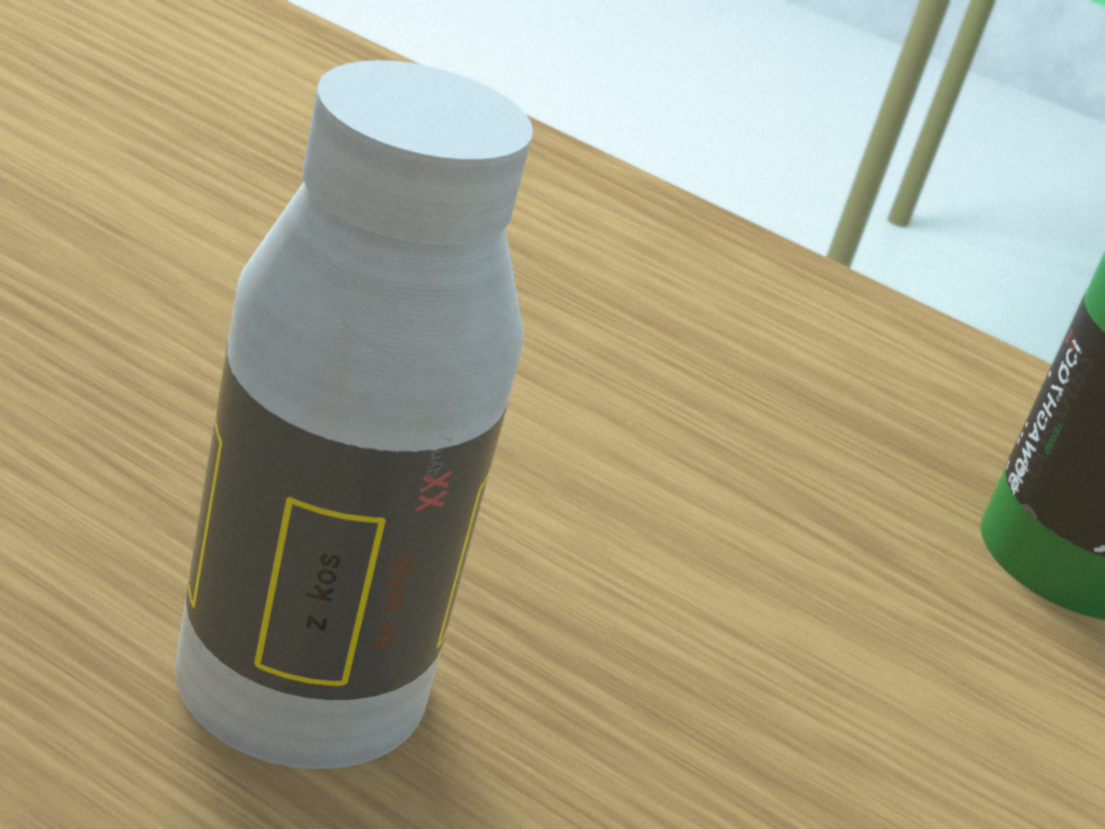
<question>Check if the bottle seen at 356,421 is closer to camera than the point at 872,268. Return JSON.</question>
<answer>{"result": true}</answer>
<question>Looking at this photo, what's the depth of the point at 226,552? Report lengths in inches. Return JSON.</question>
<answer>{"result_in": 10.4}</answer>
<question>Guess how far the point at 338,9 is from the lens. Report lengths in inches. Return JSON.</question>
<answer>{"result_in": 91.3}</answer>
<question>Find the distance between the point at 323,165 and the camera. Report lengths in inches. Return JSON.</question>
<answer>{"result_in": 9.3}</answer>
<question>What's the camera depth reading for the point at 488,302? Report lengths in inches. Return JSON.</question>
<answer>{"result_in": 9.7}</answer>
